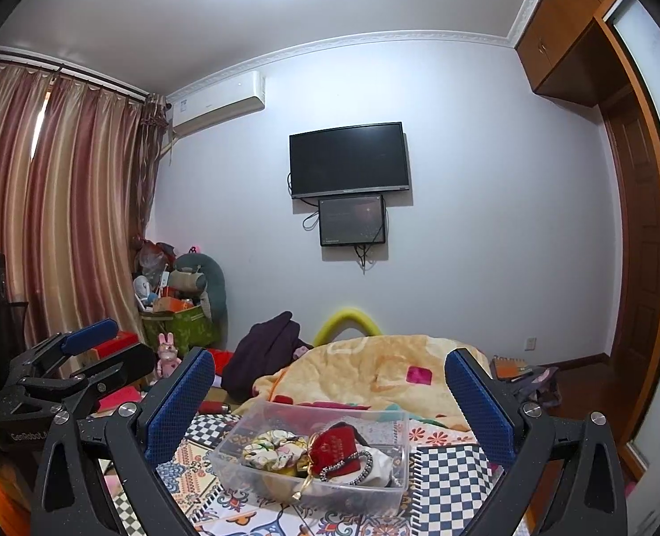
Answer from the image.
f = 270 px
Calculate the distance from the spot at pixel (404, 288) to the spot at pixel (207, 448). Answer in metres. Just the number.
1.47
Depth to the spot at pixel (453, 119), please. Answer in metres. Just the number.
1.48
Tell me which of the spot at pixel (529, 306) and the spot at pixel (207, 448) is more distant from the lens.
spot at pixel (529, 306)
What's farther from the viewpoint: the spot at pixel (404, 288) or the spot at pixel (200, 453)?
spot at pixel (404, 288)
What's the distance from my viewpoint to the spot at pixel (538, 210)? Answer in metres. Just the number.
1.40
